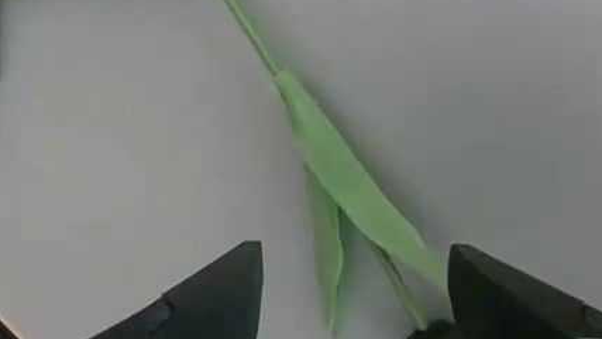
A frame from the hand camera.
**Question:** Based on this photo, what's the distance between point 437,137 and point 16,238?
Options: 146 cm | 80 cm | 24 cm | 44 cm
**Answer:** 24 cm

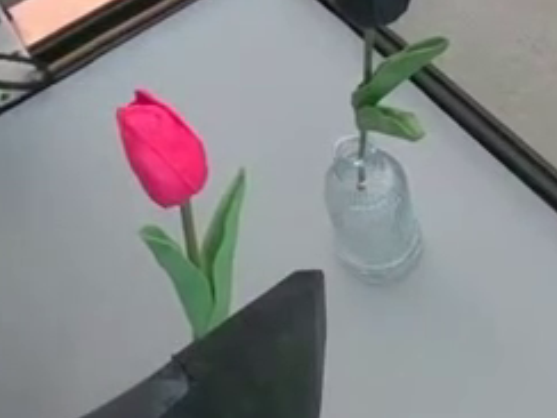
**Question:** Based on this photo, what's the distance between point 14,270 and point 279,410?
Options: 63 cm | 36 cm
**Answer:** 63 cm

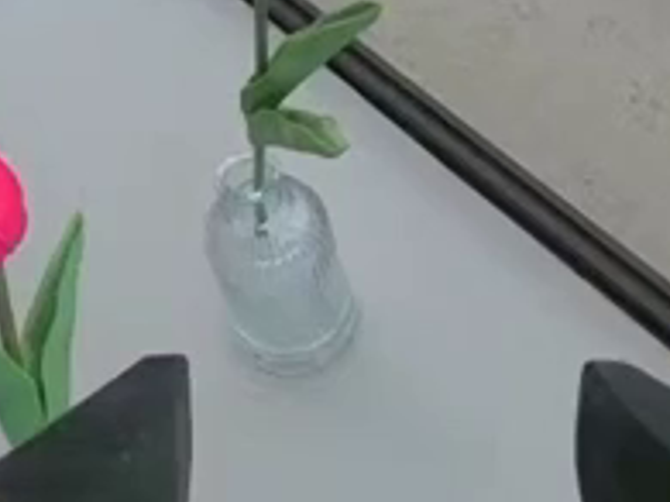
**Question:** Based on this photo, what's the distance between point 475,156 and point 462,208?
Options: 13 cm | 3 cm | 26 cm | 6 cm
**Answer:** 3 cm

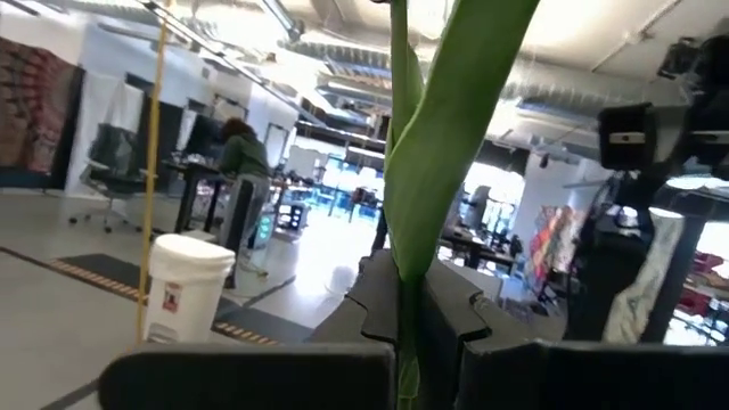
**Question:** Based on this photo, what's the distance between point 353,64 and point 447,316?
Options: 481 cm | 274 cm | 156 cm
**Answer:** 481 cm

